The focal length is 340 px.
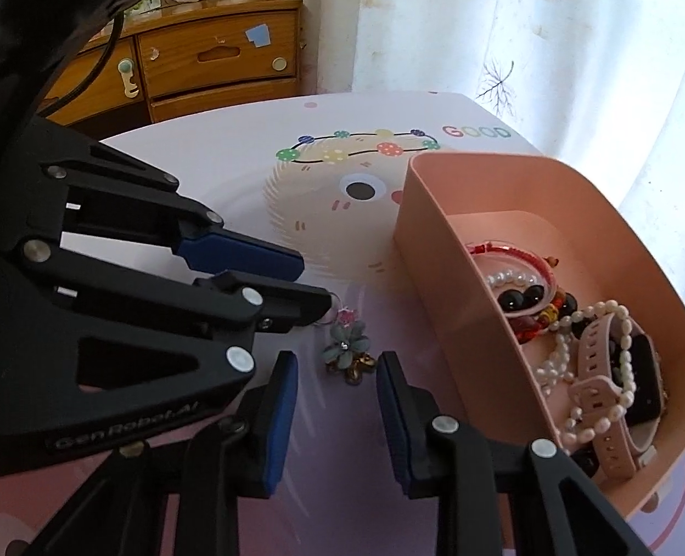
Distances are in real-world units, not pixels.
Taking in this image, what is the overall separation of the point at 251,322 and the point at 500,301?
0.114m

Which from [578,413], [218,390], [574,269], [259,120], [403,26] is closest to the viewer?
[218,390]

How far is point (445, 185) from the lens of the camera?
0.174m

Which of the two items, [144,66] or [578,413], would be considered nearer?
[578,413]

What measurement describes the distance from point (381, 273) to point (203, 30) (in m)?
0.649

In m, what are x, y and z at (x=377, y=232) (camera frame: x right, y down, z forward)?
(0.020, -0.025, 0.183)

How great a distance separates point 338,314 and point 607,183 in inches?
10.26

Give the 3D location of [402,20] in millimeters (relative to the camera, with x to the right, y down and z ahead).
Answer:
(75, -314, 316)

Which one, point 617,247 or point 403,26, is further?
point 403,26

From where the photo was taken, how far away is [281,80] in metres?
0.636

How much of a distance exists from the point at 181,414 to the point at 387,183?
0.188 metres

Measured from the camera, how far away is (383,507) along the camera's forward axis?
0.328ft

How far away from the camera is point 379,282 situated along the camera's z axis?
162 mm

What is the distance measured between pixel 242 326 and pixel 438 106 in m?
0.324

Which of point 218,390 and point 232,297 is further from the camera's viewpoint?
point 232,297

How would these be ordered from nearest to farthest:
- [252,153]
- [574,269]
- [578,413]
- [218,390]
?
[218,390]
[578,413]
[574,269]
[252,153]

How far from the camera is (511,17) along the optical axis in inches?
8.94

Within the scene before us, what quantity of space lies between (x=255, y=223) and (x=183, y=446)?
134mm

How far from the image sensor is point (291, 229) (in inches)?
7.10

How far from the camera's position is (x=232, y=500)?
0.188 feet

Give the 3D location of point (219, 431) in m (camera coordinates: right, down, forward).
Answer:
(-0.030, 0.037, 0.071)

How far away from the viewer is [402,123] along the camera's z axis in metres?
0.274

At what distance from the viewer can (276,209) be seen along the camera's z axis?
19.0 cm
